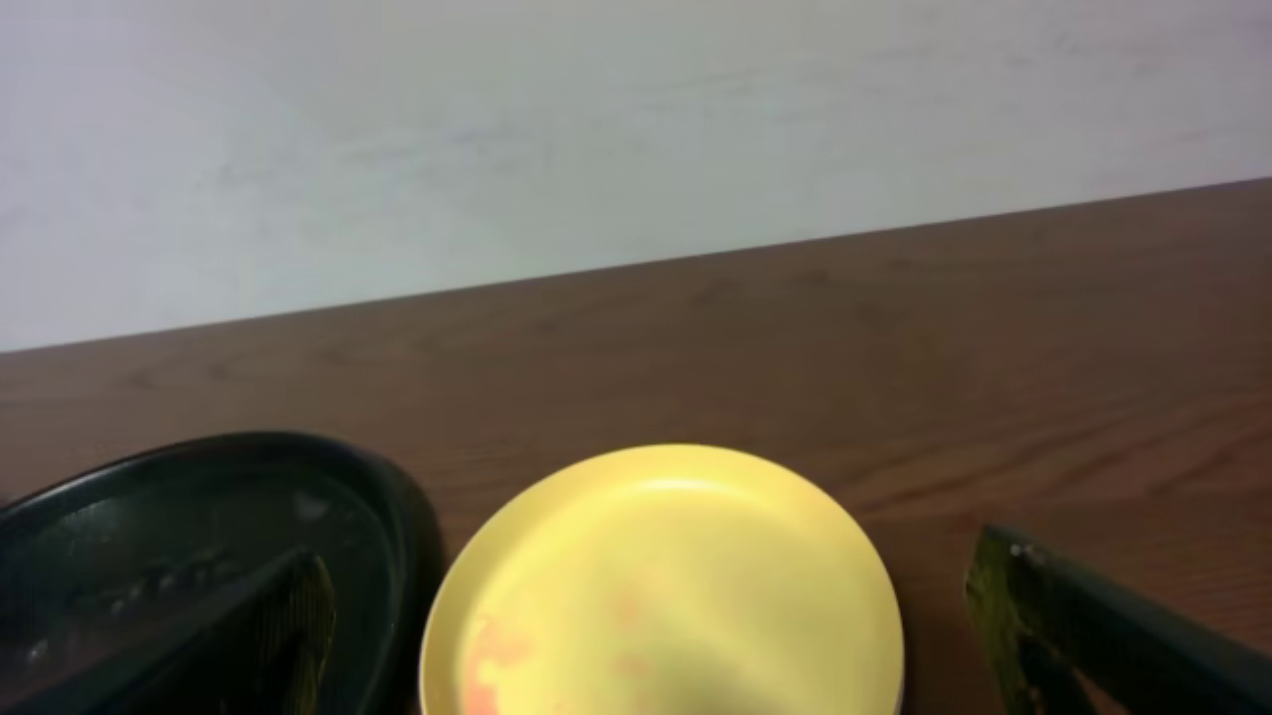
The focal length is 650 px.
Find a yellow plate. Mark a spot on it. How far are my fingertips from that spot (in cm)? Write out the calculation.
Where the fingertips would meet: pixel (628, 591), depth ≈ 9.5 cm
Yellow plate: pixel (668, 588), depth ≈ 28.8 cm
Forward = object depth - fingertip depth = 28.8 - 9.5 = 19.3 cm
Right of the fingertips ≈ 1.7 cm
Down from the fingertips ≈ 7.0 cm
Straight-line distance = √(forward² + right² + down²) = √(19.3² + 1.7² + 7.0²) = 20.6 cm
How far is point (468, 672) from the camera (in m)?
0.263
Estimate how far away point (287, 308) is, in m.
0.656
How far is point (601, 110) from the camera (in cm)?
54.9
